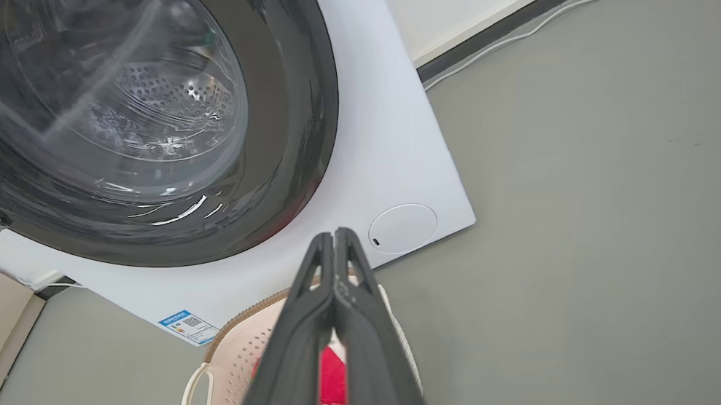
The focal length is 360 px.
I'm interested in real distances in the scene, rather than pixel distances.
As the crow flies, the point at [142, 114] to the point at [432, 323] is forty-eight centimetres.
The z-distance from the camera to the point at [50, 335] is one hundred six centimetres.
From the viewpoint of this photo, the point at [617, 378] is forty centimetres away.
The distance separating the point at [50, 335] and the point at [324, 124] is roughly one hundred twenty-eight centimetres.
